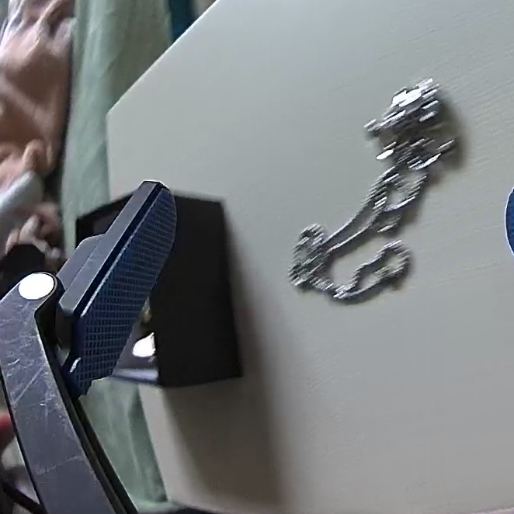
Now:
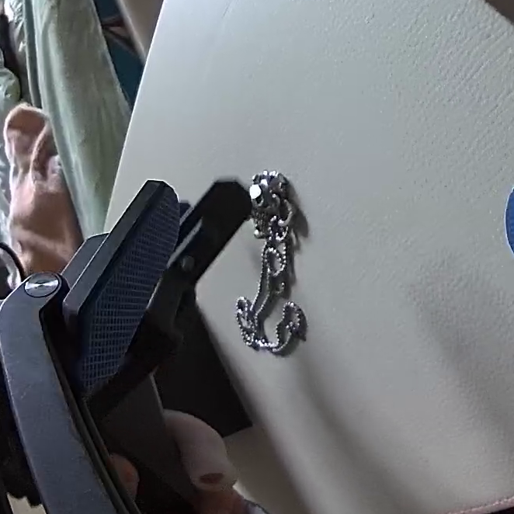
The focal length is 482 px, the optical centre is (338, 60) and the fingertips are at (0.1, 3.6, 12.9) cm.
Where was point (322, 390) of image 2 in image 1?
[389, 349]
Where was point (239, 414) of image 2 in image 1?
[232, 361]
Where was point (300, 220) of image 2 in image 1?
[453, 156]
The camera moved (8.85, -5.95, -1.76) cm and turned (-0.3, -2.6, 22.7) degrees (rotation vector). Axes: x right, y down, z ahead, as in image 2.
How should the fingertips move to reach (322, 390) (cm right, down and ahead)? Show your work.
In image 1: (389, 349)
Lens distortion: too large to triangulate
Depth by eye ≈ 20.2 cm
Right of the camera ≈ -0.8 cm
Down from the camera ≈ 16.7 cm
From the fingertips = (right, down, depth) - fingertips = (-0.8, 16.7, 20.2) - (0.1, 3.6, 12.9) = (-0.9, 13.1, 7.3) cm
Between the fingers? no
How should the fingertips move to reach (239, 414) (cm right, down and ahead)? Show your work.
In image 1: (232, 361)
Lens distortion: too large to triangulate
Depth by eye ≈ 25.5 cm
Right of the camera ≈ -6.7 cm
Down from the camera ≈ 23.9 cm
From the fingertips = (right, down, depth) - fingertips = (-6.7, 23.9, 25.5) - (0.1, 3.6, 12.9) = (-6.8, 20.3, 12.6) cm
Between the fingers? no
